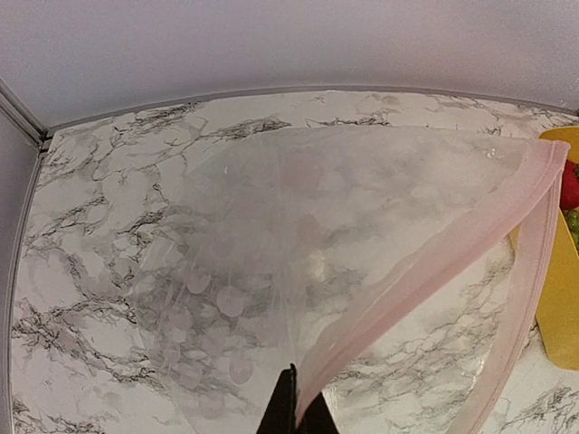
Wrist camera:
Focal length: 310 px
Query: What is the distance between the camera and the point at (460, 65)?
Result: Close to 40.9 cm.
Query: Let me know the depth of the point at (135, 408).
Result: It's 27.6 cm away.
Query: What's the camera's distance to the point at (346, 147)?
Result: Looks like 39.2 cm.
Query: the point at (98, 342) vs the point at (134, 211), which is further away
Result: The farther one is the point at (134, 211).
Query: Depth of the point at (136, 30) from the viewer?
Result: The camera is 32.4 cm from the point at (136, 30).
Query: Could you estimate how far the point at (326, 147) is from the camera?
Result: Roughly 39.4 cm.
